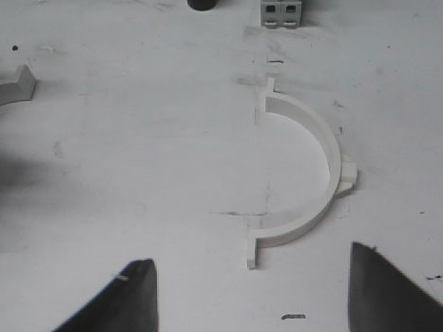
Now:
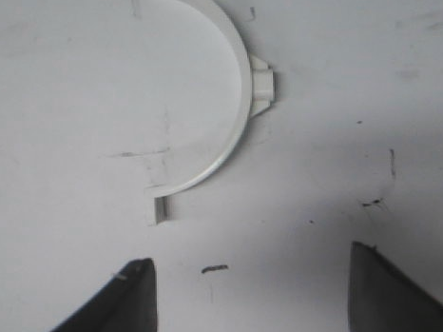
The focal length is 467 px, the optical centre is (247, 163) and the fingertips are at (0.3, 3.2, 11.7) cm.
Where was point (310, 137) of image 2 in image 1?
[381, 219]
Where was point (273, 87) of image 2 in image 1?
[356, 174]
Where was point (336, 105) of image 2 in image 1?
[402, 198]
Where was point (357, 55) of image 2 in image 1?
[419, 166]
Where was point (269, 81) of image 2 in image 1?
[354, 168]
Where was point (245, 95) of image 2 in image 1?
[333, 180]
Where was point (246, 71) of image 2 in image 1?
[337, 161]
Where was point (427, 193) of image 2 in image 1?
out of view
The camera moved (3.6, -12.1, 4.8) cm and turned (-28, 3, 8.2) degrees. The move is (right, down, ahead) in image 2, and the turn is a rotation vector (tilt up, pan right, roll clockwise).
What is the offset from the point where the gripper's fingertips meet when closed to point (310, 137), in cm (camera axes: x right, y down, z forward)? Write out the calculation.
Same point in image 1: (381, 219)
Lens distortion: small
With the camera's turn undone = (381, 219) rotated by (28, -3, -8.2) degrees = (353, -36)
Shift in y = -36 - 137 = -173 px
Pixels from centre = -36 - 163 = -199 px
Depth = (focal length × move down - pixels from centre × move ahead) / shift = (467 × (-12.1) - (-199) × 4.8) / (-173) = (-5650.7 - (-955.2)) / (-173) = -4695.5 / (-173) = 27.1 cm
Right of the camera = (x - centre x) × depth / focal length = (310 - 247) × 27.1 / 467 = 3.7 cm
Down from the camera = (y - centre y) × depth / focal length = (137 - 163) × 27.1 / 467 = -1.5 cm
From the fingertips = (right, down, depth) - fingertips = (3.7, -1.5, 27.1) - (0.3, 3.2, 11.7) = (3.4, -4.7, 15.4) cm
Between the fingers? no
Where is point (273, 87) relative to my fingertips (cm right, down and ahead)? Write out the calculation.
Same point in image 1: (356, 174)
Lens distortion: small
With the camera's turn undone = (356, 174) rotated by (28, -3, -8.2) degrees = (325, -86)
Shift in y = -86 - 87 = -173 px
Pixels from centre = -86 - 163 = -249 px
Depth = (focal length × move down - pixels from centre × move ahead) / shift = (467 × (-12.1) - (-249) × 4.8) / (-173) = (-5650.7 - (-1195.2)) / (-173) = -4455.5 / (-173) = 25.8 cm
Right of the camera = (x - centre x) × depth / focal length = (273 - 247) × 25.8 / 467 = 1.4 cm
Down from the camera = (y - centre y) × depth / focal length = (87 - 163) × 25.8 / 467 = -4.2 cm
From the fingertips = (right, down, depth) - fingertips = (1.4, -4.2, 25.8) - (0.3, 3.2, 11.7) = (1.1, -7.4, 14.1) cm
Between the fingers? no
